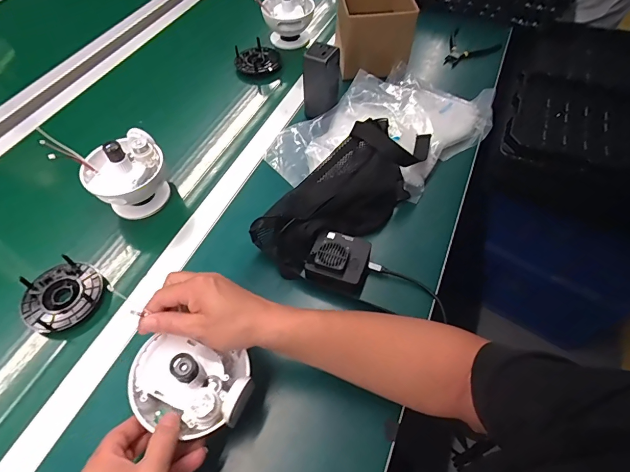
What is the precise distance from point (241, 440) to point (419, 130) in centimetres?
52.4

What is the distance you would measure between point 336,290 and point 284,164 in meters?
0.24

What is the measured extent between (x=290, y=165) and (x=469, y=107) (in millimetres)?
329

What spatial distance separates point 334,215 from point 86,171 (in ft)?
1.21

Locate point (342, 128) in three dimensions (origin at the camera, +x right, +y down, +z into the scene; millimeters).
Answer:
(46, -179, 642)

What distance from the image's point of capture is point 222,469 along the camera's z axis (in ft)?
1.35

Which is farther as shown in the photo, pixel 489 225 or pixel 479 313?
pixel 479 313

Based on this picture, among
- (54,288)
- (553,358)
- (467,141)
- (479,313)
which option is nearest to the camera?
(553,358)

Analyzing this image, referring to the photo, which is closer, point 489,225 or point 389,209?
point 389,209

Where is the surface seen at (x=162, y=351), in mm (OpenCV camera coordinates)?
(-160, 121, 404)

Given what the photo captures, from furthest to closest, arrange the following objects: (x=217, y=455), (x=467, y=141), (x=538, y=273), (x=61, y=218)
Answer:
1. (x=538, y=273)
2. (x=61, y=218)
3. (x=467, y=141)
4. (x=217, y=455)

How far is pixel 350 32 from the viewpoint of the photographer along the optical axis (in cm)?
68.1

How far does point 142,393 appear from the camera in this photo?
0.39 metres

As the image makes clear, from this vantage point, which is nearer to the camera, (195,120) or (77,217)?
(195,120)

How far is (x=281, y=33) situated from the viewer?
2.732ft

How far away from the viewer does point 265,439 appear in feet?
1.40

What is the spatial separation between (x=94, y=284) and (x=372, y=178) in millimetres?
412

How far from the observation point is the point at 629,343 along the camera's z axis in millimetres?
1132

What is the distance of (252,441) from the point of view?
0.43 meters

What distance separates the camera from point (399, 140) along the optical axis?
0.63m

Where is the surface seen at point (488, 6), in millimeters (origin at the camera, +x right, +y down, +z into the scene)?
(347, -459, 768)

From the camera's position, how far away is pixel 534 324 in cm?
115.9

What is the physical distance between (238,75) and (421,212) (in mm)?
481
